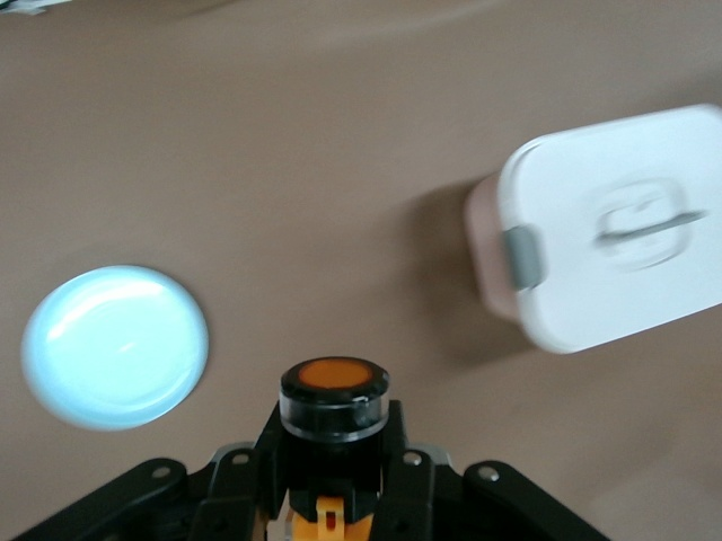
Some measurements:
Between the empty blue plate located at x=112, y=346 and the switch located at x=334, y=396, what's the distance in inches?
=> Around 18.8 inches.
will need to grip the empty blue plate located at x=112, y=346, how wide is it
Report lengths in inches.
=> Around 8.2 inches.
